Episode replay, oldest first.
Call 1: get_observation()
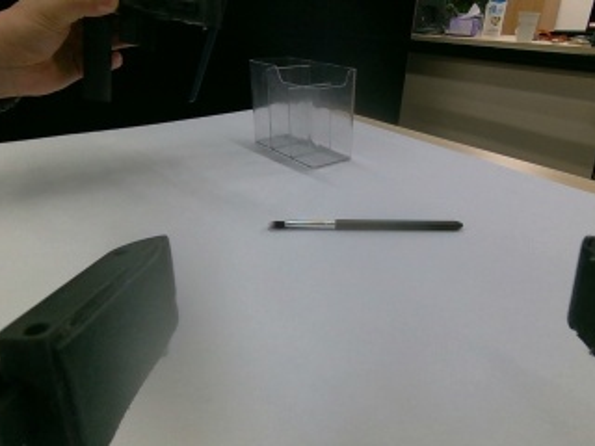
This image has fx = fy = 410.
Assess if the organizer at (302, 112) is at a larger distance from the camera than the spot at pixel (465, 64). no
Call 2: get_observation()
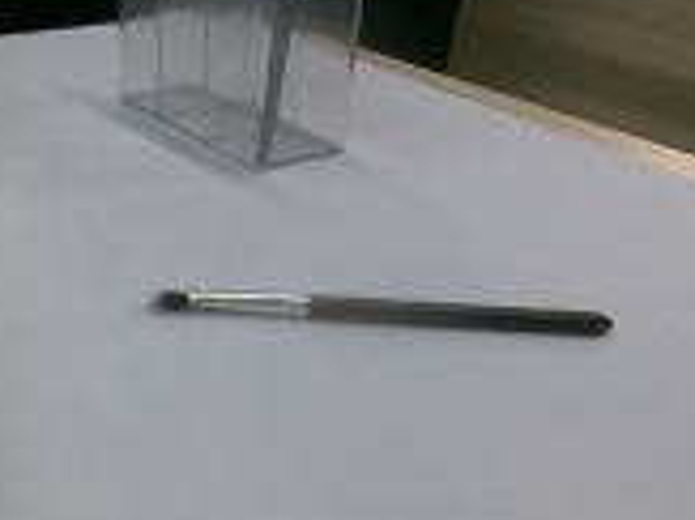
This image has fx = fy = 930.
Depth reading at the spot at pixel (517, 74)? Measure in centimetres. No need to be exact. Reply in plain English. That's 178 cm.
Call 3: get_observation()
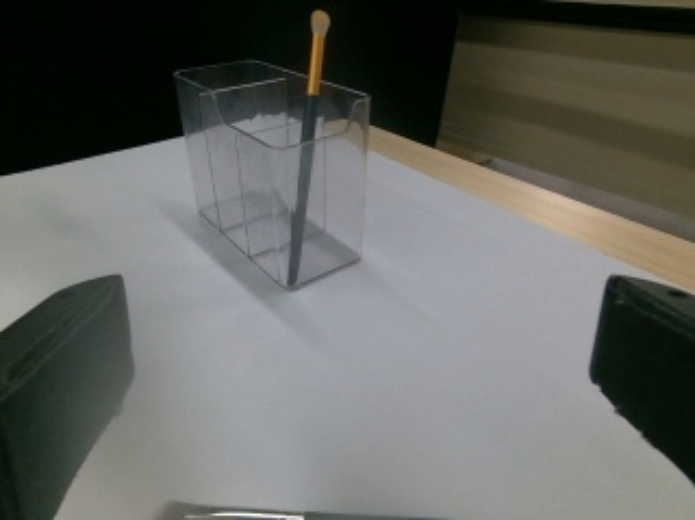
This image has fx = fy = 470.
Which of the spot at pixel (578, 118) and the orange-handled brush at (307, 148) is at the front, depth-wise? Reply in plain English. It's the orange-handled brush at (307, 148).
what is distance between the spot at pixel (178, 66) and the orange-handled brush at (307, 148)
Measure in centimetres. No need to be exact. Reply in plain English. approx 54 cm
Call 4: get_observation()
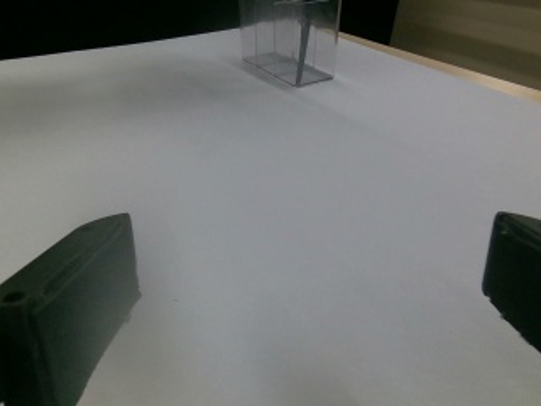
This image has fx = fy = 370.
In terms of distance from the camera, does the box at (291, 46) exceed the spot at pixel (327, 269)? yes
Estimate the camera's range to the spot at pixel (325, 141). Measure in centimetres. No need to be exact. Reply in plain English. Around 31 cm.
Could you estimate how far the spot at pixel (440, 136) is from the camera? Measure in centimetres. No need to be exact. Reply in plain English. Close to 31 cm.
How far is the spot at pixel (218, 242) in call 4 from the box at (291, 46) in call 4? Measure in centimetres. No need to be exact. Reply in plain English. They're about 26 cm apart.
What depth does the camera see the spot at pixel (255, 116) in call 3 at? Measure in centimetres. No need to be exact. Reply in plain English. Around 28 cm.
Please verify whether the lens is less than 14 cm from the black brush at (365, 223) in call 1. no
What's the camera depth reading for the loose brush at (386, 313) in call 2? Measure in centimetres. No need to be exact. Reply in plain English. Maybe 31 cm.
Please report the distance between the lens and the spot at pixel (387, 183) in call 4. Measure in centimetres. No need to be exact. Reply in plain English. About 26 cm.
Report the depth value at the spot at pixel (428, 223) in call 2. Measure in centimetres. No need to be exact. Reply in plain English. Roughly 39 cm.
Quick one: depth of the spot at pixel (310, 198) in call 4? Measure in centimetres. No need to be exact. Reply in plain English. The camera is 25 cm from the spot at pixel (310, 198) in call 4.
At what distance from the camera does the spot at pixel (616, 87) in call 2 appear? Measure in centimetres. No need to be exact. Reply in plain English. That's 166 cm.
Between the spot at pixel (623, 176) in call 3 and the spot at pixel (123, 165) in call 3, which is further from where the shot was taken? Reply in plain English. The spot at pixel (623, 176) in call 3 is the farther one.
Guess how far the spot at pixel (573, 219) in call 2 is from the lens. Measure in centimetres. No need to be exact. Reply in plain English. 41 cm, roughly.
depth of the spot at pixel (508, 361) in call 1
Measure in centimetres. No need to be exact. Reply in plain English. It's about 19 cm away.
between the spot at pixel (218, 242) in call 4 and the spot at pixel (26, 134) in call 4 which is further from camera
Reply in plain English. The spot at pixel (26, 134) in call 4 is the more distant one.
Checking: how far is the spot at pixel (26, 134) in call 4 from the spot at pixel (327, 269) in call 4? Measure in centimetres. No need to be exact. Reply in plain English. They're about 30 cm apart.
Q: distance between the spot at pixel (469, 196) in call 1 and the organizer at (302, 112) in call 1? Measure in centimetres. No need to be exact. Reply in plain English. roughly 19 cm
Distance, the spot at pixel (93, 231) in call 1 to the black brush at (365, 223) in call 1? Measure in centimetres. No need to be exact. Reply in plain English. ~21 cm
